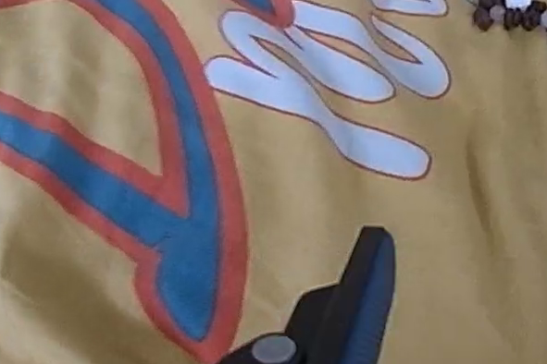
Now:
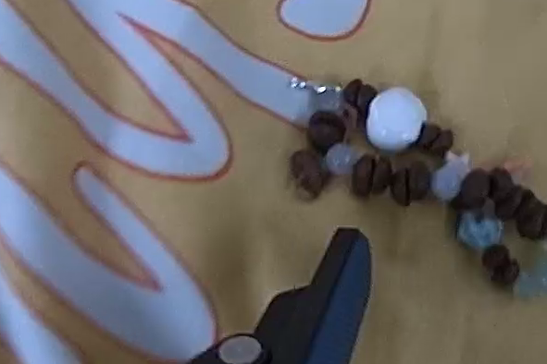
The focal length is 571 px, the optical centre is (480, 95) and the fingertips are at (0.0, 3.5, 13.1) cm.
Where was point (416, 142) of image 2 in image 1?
[530, 6]
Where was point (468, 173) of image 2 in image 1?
out of view
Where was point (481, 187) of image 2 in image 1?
out of view
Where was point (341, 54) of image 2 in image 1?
out of view
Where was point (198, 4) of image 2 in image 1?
out of view
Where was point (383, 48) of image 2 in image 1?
out of view
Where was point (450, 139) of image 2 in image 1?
[545, 6]
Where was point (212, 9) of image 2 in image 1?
out of view
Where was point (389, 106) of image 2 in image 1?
out of view
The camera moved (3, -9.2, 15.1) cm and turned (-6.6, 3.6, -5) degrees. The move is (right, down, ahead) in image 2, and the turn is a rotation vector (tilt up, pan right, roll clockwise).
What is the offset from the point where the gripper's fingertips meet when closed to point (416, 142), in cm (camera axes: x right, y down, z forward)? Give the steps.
Match in image 1: (530, 6)
Lens distortion: small
Without the rotation = (530, 6) rotated by (6.6, -3.6, 5) degrees = (505, -59)
Disparity in y = -59 - 142 = -201 px
Pixels from centre = -59 - 95 = -154 px
Depth = (focal length × move down - pixels from centre × move ahead) / disparity = (571 × (-9.2) - (-154) × 15.1) / (-201) = (-5253.2 - (-2325.4)) / (-201) = -2927.8 / (-201) = 14.6 cm
Right of the camera = (x - centre x) × depth / focal length = (416 - 480) × 14.6 / 571 = -1.6 cm
Down from the camera = (y - centre y) × depth / focal length = (142 - 95) × 14.6 / 571 = 1.2 cm
Offset = (right, down, depth) - fingertips = (-1.6, 1.2, 14.6) - (0.0, 3.5, 13.1) = (-1.6, -2.3, 1.5) cm
Between the fingers? no
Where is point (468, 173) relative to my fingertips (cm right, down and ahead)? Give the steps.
Match in image 1: out of view, so can't triangulate
Depth by eye ≈ 14.4 cm
Right of the camera = (x - centre x) × depth / focal length = (468 - 480) × 14.4 / 571 = -0.3 cm
Down from the camera = (y - centre y) × depth / focal length = (173 - 95) × 14.4 / 571 = 2.0 cm
Offset = (right, down, depth) - fingertips = (-0.3, 2.0, 14.4) - (0.0, 3.5, 13.1) = (-0.3, -1.5, 1.3) cm
Between the fingers? no
